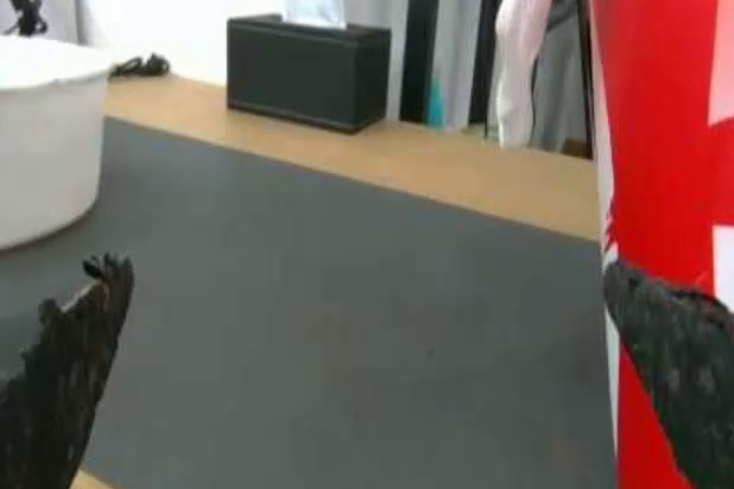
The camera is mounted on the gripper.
Report the longest visible dimension of the black box near column 309, row 74. Use inches. Digits only.
Answer: 9
Tell me the distance from the viewpoint to the black box near column 309, row 74. Use inches. Digits only.
Answer: 30
